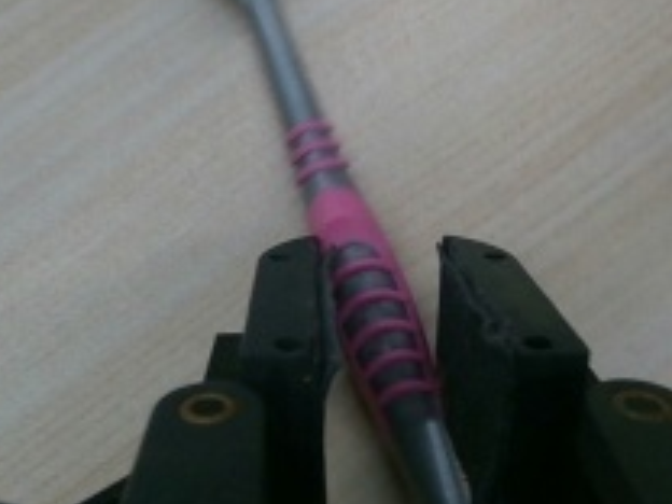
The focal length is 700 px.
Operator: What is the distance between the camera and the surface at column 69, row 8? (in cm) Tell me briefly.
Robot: The estimated depth of the surface at column 69, row 8 from the camera is 12 centimetres.
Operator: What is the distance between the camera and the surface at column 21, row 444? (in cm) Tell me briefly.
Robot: The estimated depth of the surface at column 21, row 444 from the camera is 11 centimetres.
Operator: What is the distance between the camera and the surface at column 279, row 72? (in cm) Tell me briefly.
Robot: The estimated depth of the surface at column 279, row 72 from the camera is 12 centimetres.
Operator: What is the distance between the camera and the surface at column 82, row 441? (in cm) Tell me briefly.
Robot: The estimated depth of the surface at column 82, row 441 from the camera is 12 centimetres.
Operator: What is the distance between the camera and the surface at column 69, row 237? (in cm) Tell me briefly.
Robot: The estimated depth of the surface at column 69, row 237 from the camera is 12 centimetres.
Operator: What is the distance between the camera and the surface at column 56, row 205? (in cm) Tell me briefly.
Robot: The estimated depth of the surface at column 56, row 205 from the camera is 12 centimetres.
